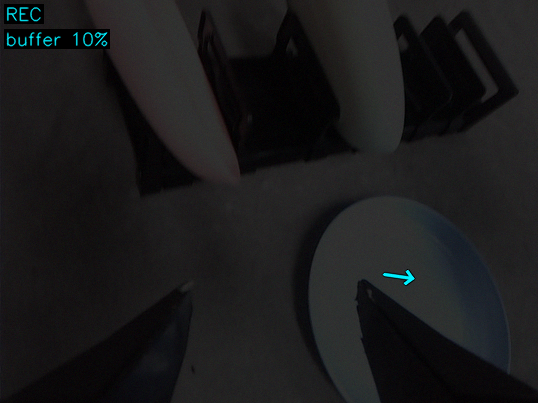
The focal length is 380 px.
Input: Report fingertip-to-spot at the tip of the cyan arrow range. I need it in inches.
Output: 11.1 inches
